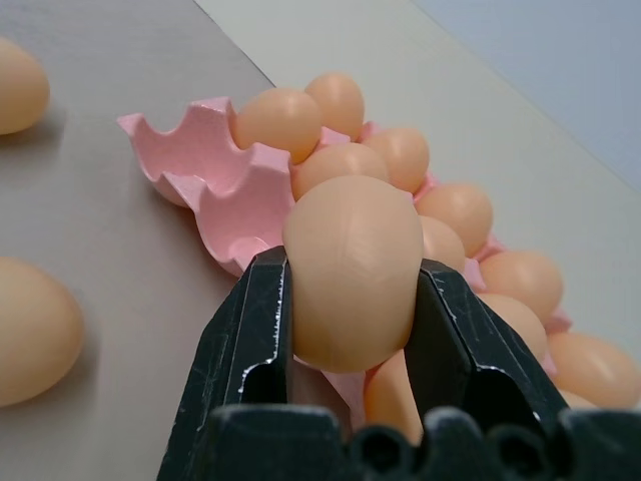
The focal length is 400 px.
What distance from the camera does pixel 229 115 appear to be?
0.189m

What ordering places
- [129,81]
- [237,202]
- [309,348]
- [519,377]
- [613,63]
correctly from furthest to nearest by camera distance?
[613,63]
[129,81]
[237,202]
[309,348]
[519,377]

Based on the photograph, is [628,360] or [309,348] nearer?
[309,348]

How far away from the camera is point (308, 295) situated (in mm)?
80

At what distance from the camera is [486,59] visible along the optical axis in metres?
0.528

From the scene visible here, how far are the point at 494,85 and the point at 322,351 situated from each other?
547 millimetres

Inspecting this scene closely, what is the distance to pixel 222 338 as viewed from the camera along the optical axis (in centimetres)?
6.5

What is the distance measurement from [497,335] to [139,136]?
148 millimetres

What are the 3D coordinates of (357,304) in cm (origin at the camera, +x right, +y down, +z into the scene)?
(0.8, 1.3, 7.8)

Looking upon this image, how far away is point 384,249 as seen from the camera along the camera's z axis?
0.081m

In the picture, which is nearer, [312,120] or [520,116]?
[312,120]

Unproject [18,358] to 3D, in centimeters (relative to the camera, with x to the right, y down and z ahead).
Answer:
(-7.4, 3.0, 9.7)

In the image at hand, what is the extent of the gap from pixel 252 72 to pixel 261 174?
0.480 feet

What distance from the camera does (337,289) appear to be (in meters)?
0.078

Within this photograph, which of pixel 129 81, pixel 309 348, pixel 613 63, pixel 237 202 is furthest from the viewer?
pixel 613 63

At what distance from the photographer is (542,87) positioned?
501mm

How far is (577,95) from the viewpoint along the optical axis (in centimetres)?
48.2

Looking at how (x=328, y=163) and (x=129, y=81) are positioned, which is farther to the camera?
(x=129, y=81)

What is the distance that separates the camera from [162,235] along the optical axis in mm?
168

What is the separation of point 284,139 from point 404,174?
0.065 meters

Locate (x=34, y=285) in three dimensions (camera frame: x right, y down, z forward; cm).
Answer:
(-7.6, 1.3, 10.5)

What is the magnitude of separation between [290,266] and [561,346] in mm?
166
